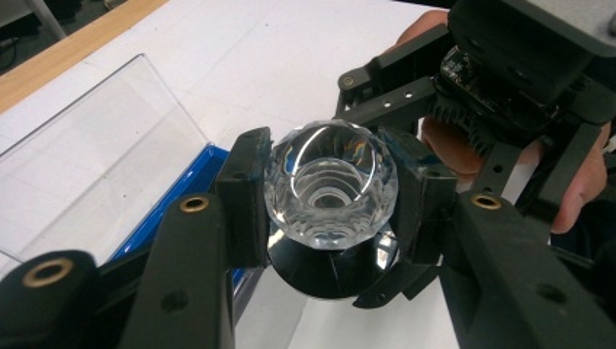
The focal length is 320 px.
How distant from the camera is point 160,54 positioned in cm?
37.3

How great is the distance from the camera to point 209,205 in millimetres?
78

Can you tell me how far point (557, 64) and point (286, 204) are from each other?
98 mm

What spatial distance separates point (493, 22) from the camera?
0.110 metres

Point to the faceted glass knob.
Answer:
(331, 183)

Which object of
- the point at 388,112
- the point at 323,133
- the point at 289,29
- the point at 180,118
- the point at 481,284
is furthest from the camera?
the point at 289,29

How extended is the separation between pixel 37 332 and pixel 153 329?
0.017 m

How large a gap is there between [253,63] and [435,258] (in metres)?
0.327

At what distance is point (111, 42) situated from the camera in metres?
0.389

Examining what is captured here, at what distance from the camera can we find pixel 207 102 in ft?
1.052

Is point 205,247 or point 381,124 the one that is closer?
point 205,247

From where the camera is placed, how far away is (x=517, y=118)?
0.407ft

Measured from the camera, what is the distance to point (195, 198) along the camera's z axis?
0.080 m

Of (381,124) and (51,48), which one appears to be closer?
(381,124)

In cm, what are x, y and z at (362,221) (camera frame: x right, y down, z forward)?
(1.5, 1.3, 8.6)

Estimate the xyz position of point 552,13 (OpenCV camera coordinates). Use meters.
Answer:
(0.070, -0.046, 0.090)

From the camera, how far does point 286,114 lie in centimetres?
31.0

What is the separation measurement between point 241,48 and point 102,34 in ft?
0.678
